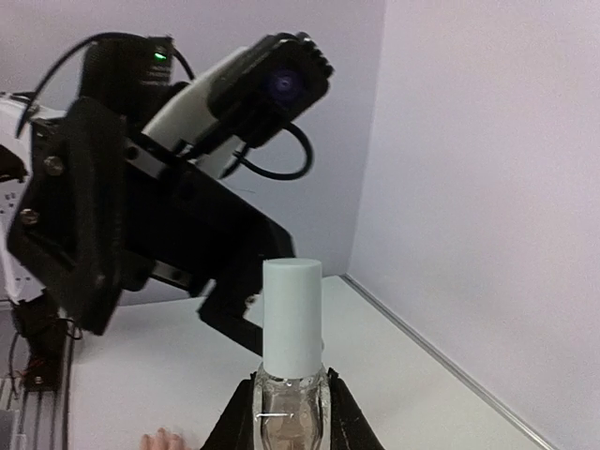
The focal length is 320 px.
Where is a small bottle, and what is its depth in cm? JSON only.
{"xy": [292, 403], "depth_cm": 7.5}
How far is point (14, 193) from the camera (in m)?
0.342
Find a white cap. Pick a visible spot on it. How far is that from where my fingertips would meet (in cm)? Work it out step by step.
Where the fingertips would meet: pixel (300, 387), depth: about 9.4 cm
White cap: pixel (292, 349), depth: about 7.8 cm
Forward = object depth - fingertip depth = 7.8 - 9.4 = -1.6 cm
Right of the fingertips: about -0.2 cm
Down from the fingertips: about -2.0 cm
Straight-line distance = sqrt(forward^2 + right^2 + down^2) = sqrt((-1.6)^2 + (-0.2)^2 + (-2.0)^2) = 2.6 cm
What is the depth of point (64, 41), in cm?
45.4
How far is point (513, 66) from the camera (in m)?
0.453
